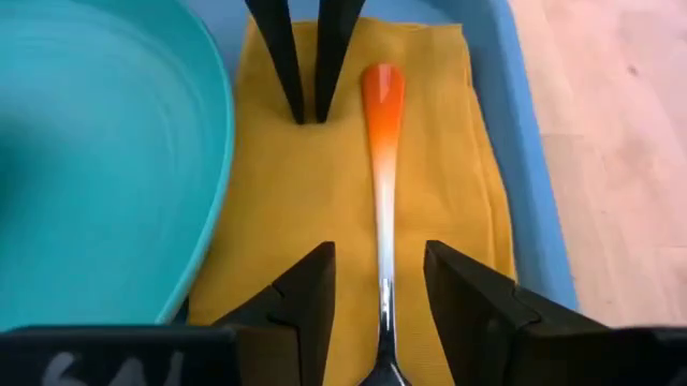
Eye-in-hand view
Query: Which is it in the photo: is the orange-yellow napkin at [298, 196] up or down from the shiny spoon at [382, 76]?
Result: down
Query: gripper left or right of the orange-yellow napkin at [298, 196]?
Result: right
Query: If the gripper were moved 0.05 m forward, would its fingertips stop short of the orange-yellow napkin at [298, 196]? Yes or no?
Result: no
